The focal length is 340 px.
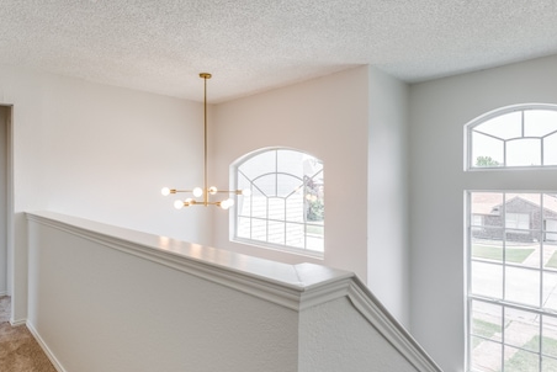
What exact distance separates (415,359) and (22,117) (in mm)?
3945

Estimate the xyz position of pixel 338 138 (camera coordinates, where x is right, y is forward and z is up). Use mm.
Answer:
(620, 3777, 506)

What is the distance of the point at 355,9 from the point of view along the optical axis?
96.8 inches

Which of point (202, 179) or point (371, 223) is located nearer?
point (371, 223)

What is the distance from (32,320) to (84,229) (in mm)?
1885

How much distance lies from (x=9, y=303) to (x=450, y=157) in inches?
206

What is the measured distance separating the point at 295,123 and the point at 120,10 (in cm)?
233

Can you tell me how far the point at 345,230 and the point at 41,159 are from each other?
3317 millimetres

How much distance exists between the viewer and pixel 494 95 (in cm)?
364

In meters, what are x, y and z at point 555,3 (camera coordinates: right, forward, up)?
(1.79, 2.46, 1.20)

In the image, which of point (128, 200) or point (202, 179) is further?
point (202, 179)

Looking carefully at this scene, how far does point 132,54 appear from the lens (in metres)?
3.14

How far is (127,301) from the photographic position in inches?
62.0

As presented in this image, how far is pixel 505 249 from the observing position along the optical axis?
363 centimetres

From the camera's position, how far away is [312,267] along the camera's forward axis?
108 centimetres

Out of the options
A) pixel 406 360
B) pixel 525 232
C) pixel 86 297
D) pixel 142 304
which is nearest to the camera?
pixel 406 360

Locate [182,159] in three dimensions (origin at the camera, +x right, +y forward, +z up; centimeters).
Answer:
(-139, 486, 38)

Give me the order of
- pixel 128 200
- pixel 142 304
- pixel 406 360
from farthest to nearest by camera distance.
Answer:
pixel 128 200, pixel 142 304, pixel 406 360

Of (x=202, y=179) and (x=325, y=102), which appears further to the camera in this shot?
(x=202, y=179)

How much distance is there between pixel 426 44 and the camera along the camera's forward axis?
310 cm

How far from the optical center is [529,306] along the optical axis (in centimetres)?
347

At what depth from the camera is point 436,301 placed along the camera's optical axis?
390cm

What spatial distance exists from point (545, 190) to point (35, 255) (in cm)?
470
